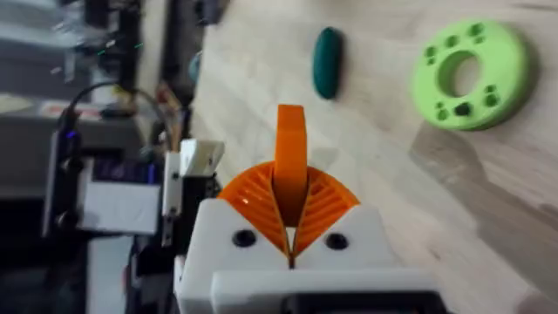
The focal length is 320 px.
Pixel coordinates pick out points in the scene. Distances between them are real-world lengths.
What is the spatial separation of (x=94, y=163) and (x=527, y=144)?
431 mm

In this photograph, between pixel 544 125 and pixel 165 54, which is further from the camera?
pixel 165 54

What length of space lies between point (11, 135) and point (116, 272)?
1628 millimetres

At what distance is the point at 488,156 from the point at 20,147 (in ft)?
11.61

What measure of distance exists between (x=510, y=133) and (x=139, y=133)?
9.471 ft

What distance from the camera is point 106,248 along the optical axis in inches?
91.02

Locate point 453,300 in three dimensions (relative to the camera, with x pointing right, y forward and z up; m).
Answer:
(0.144, 0.268, -0.125)

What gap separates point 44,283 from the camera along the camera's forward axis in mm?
3037

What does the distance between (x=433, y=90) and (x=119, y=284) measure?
249.8 cm

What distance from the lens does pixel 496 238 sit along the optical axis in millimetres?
244

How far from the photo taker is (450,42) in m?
0.27

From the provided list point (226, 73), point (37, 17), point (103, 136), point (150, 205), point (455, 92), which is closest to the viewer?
point (455, 92)

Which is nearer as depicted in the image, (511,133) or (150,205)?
(511,133)

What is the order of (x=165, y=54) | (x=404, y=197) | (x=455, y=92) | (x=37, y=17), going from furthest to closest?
(x=37, y=17), (x=165, y=54), (x=404, y=197), (x=455, y=92)

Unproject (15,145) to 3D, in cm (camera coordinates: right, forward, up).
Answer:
(-232.9, 277.3, 6.0)

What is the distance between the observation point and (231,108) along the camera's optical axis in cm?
70.7

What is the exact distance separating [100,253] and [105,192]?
90.60 inches

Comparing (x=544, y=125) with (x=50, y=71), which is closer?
(x=544, y=125)

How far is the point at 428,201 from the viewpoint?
29.4 cm

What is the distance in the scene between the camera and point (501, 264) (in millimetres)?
239

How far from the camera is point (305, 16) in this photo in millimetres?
479

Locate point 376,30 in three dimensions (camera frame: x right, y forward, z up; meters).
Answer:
(0.105, 0.359, 0.137)

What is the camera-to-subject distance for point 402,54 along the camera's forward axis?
12.88 inches
